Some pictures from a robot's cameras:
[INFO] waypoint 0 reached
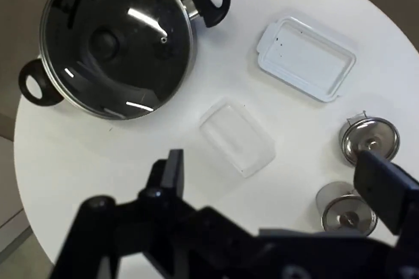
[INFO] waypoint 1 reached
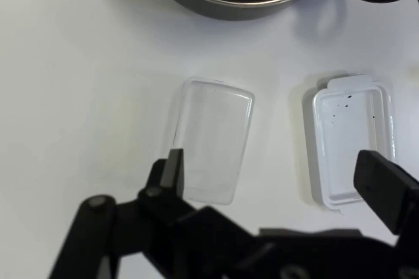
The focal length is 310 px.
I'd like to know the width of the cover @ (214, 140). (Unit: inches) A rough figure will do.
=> approximately 4 inches
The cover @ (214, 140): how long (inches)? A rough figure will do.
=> approximately 6 inches
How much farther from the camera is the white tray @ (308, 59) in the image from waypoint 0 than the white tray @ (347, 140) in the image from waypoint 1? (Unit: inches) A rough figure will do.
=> 6 inches
